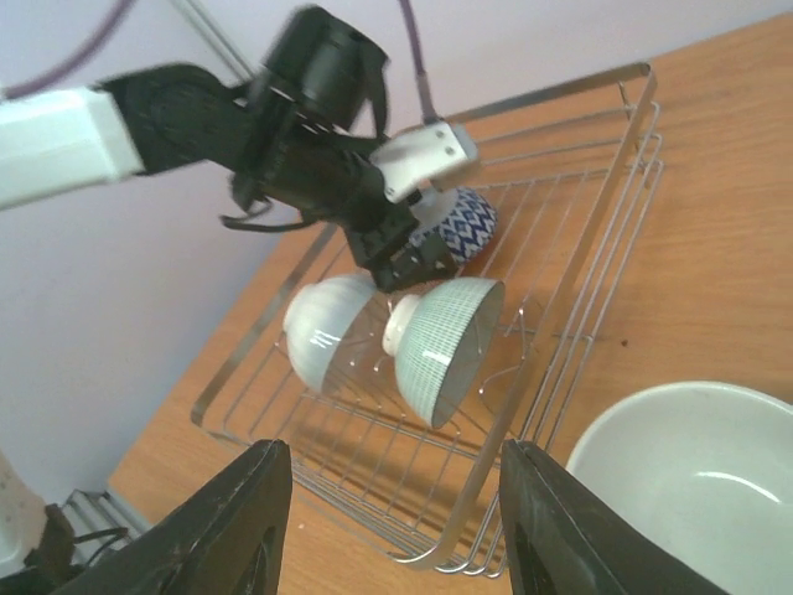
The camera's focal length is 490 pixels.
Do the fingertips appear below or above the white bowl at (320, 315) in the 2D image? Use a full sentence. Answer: The fingertips appear below the white bowl at (320, 315) in the 2D image.
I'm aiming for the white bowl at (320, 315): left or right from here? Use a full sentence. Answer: Measured against the claw, the white bowl at (320, 315) lies left.
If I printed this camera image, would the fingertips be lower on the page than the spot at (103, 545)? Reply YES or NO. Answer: NO.
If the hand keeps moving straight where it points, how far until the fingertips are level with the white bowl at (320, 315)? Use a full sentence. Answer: Looking down the gripper's axis, the fingertips are behind the white bowl at (320, 315) by 28.5 cm.
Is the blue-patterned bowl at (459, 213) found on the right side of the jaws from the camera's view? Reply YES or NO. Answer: YES
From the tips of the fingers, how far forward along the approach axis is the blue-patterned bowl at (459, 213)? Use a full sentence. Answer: The approach depth from the fingertips to the blue-patterned bowl at (459, 213) is about 39.2 cm.
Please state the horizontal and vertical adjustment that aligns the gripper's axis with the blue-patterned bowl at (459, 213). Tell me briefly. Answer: Go 6.0 cm right and 6.5 cm down.
